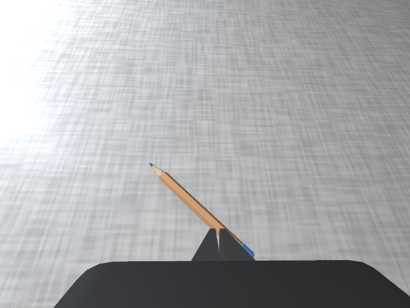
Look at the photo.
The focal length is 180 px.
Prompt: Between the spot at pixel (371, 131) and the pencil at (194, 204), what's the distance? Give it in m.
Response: approximately 0.213 m

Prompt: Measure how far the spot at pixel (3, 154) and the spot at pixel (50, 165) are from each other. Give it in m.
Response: approximately 0.047 m

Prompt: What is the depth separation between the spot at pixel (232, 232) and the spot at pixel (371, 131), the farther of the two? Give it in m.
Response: approximately 0.055 m

